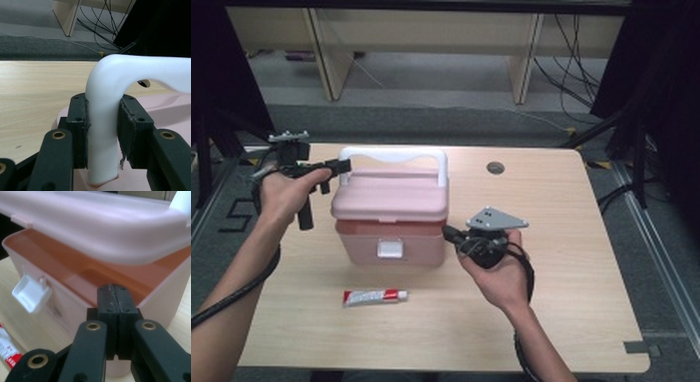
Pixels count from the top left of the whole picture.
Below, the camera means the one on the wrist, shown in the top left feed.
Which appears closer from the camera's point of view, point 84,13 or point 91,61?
point 91,61

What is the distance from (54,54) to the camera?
142.9cm

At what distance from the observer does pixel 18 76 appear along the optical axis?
0.357m

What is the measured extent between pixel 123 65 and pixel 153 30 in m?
1.365

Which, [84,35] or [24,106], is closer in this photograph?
[24,106]

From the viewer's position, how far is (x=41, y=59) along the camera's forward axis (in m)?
1.339

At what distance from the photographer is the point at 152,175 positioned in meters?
0.071

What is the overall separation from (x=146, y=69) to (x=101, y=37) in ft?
6.149

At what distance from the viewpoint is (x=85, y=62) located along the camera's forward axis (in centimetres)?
47.2

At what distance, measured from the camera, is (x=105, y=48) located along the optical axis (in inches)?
69.79

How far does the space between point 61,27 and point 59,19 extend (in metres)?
0.101

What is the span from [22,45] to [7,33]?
183 mm

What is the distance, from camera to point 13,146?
264 millimetres

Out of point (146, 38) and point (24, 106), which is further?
point (146, 38)

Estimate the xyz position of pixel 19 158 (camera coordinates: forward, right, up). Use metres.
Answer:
(0.255, -0.115, -0.095)

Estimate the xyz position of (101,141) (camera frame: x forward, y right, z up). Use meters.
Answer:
(0.107, 0.004, -0.029)

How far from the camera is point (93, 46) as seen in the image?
1722 millimetres
